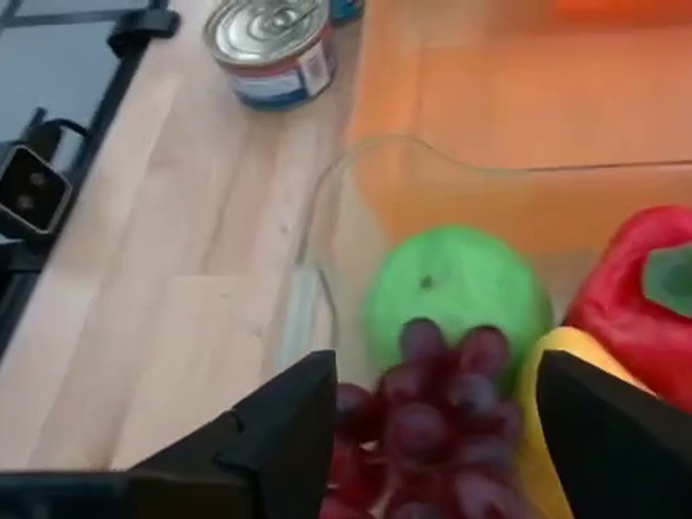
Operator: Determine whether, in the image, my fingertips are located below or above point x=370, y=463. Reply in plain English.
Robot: The fingertips appear above point x=370, y=463 in the image.
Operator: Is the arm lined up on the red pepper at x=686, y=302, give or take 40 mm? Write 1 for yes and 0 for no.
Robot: 0
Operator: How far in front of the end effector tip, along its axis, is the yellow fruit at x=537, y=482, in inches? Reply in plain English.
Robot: The remaining forward travel before the fingers are even with the yellow fruit at x=537, y=482 is 1.6 in.
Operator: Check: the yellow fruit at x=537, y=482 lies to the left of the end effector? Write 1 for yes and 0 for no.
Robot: 0
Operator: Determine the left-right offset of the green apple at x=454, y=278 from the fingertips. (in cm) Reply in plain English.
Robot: For the fingers to line up with the green apple at x=454, y=278, the hand should shift 1.4 cm to the right.
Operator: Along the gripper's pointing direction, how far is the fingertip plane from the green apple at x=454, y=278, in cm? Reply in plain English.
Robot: Along the tool axis, the green apple at x=454, y=278 sits beyond the tool tip by 8.0 cm.
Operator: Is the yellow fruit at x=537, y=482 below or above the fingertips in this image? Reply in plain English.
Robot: The yellow fruit at x=537, y=482 appears below the fingertips in the image.
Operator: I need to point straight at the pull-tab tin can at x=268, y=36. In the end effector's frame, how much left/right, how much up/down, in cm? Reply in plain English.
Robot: Aligning the claw with the pull-tab tin can at x=268, y=36 in the end effector's frame takes 8.8 cm to the left and 8.9 cm up.
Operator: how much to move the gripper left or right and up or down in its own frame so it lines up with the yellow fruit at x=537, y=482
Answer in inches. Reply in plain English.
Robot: To center the yellow fruit at x=537, y=482 on the tool axis, the gripper moves 1.6 in to the right and 2.7 in down.
